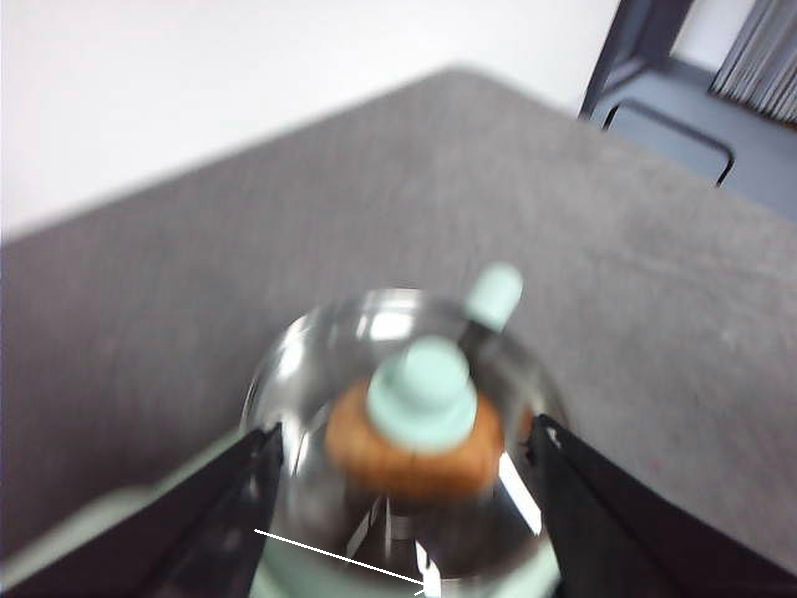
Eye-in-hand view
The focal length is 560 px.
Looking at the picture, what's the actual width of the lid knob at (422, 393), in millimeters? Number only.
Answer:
48
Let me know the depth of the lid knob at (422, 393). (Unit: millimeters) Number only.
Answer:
230
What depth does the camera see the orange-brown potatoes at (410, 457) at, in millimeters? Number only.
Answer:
253
